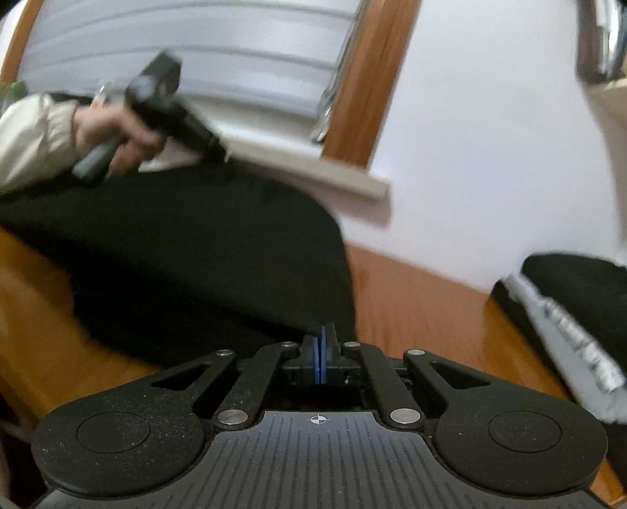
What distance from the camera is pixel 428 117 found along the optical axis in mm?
396

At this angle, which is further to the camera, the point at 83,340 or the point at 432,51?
the point at 432,51

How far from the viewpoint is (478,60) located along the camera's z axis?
346 millimetres

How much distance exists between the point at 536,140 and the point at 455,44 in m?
0.214

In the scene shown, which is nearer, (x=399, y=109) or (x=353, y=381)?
(x=353, y=381)

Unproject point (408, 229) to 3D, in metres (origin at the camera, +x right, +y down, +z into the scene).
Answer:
(0.139, -0.056, 0.462)

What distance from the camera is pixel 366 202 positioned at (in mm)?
456

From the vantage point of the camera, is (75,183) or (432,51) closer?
(75,183)

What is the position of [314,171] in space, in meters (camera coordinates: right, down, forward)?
(-0.011, -0.134, 0.413)

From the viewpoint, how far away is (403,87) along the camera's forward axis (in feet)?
1.256

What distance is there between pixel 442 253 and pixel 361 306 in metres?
0.241

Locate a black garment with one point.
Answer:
(216, 254)

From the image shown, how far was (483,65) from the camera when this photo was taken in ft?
1.139

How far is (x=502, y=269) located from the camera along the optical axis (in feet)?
1.506

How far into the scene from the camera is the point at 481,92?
1.201ft

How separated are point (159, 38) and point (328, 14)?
0.369m

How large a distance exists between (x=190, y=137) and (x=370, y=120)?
10.20 inches

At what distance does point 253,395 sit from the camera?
0.066m

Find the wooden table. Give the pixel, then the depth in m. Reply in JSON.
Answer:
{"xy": [423, 305], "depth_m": 0.345}
